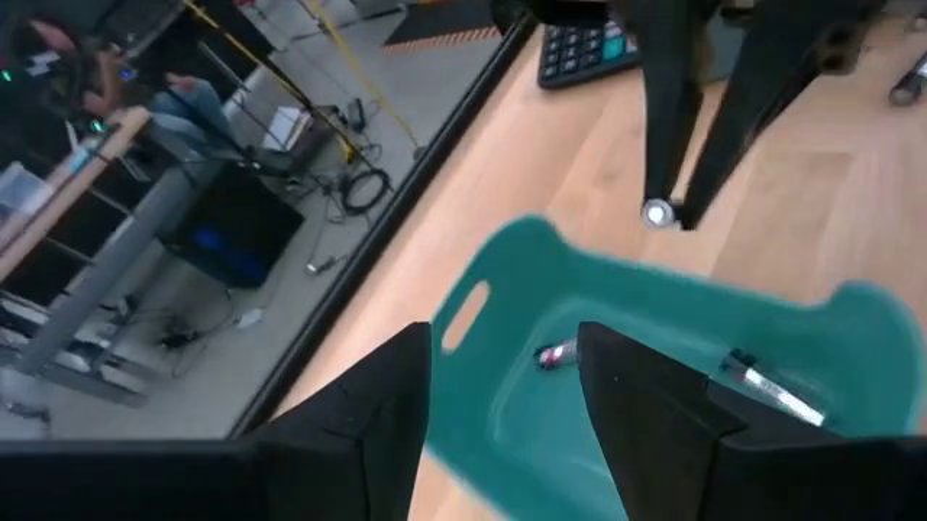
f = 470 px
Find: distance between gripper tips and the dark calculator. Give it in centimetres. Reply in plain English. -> Estimated at 42.8cm.
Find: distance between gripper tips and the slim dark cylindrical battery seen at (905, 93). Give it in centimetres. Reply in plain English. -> Estimated at 33.5cm.
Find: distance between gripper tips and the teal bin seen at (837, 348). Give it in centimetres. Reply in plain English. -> Estimated at 17.5cm.
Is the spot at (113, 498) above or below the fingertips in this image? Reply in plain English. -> In the image, the spot at (113, 498) is below the fingertips.
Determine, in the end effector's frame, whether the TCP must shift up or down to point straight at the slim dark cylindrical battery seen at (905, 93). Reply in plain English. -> It's up in the gripper's frame.
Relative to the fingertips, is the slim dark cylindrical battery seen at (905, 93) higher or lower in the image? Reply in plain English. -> In the image, the slim dark cylindrical battery seen at (905, 93) appears higher than the fingertips.
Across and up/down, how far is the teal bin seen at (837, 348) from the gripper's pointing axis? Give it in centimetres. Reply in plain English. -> It's 14.9cm right and 4.6cm down.
